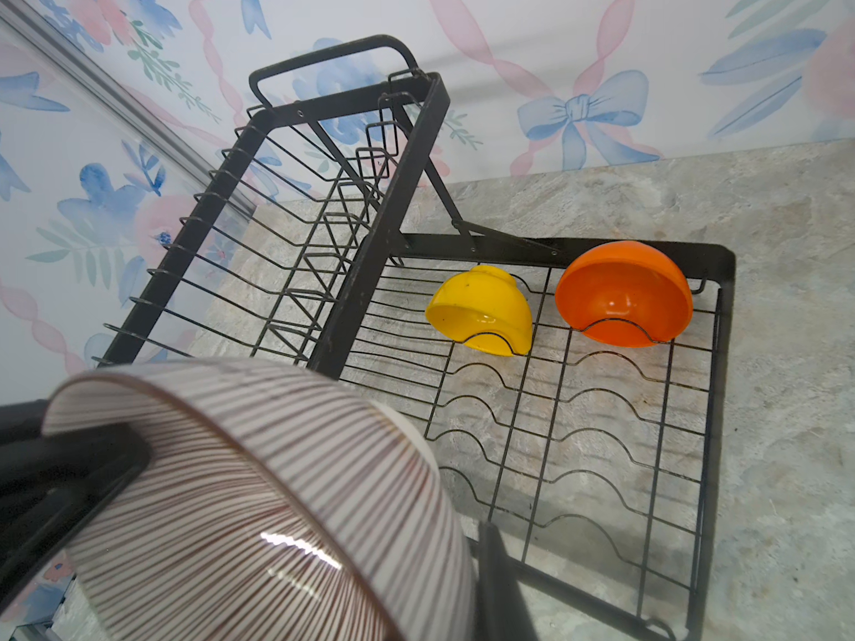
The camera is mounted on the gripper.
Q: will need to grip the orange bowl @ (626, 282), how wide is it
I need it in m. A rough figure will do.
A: 0.11 m
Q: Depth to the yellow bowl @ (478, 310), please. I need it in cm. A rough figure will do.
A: 33 cm
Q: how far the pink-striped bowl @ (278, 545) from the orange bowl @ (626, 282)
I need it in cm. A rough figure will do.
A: 31 cm
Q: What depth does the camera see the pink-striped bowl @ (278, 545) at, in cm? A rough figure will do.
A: 12 cm
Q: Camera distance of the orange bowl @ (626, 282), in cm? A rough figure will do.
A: 33 cm
